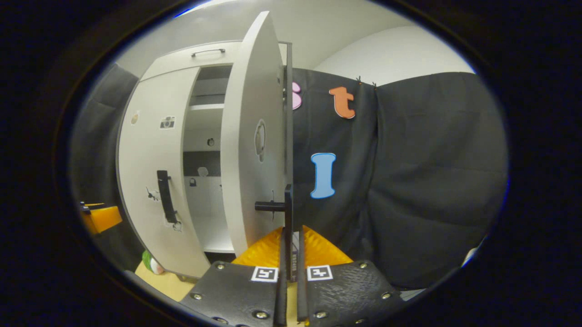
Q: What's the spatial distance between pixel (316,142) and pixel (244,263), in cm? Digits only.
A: 21.3
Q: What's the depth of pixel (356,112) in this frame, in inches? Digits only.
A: 9.6
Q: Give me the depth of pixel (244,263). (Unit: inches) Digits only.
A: 2.9
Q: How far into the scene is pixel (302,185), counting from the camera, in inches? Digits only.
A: 9.5
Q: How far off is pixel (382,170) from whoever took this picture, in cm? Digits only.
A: 25.0
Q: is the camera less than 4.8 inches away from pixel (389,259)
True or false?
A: false
